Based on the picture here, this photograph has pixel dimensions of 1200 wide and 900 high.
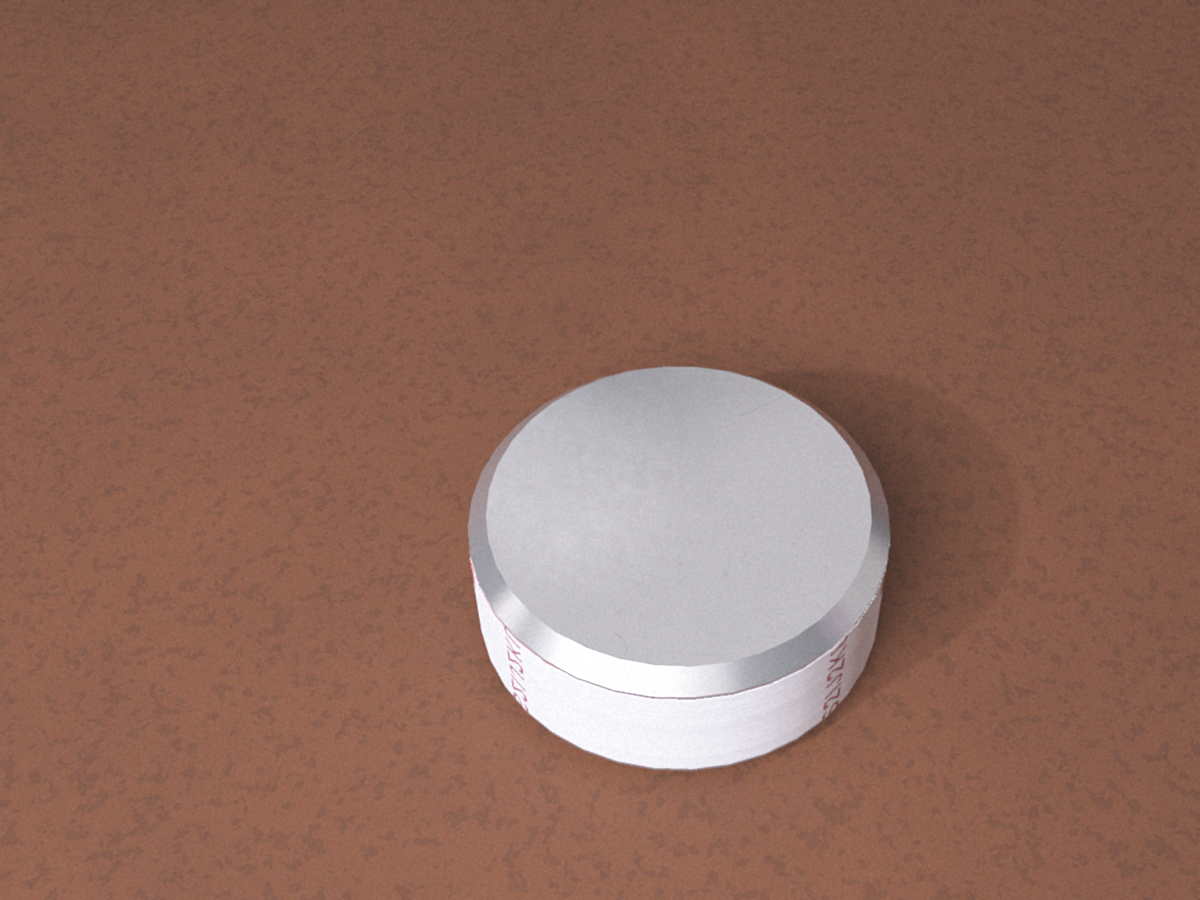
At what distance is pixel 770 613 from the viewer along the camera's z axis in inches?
11.85

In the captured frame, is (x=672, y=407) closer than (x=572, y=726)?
No

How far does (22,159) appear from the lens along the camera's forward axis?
45.7 centimetres

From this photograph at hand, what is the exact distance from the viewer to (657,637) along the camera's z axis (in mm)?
298

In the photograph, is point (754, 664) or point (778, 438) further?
point (778, 438)

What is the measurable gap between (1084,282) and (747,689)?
17.1cm

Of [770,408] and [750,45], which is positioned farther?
[750,45]

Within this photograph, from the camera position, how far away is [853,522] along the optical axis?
1.032ft

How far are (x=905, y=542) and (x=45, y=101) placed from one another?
29.0cm

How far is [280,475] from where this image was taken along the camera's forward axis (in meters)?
0.374

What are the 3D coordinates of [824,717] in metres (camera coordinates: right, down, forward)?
(0.045, 0.054, 0.320)

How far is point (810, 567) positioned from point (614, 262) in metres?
0.137

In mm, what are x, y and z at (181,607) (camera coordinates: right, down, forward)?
(-92, 35, 350)

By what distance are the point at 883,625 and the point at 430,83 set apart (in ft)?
0.743

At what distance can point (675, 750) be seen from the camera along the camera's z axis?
12.16 inches

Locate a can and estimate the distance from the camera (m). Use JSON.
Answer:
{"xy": [679, 566], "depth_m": 0.309}

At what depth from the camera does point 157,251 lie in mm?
428

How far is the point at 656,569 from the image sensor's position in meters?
0.309
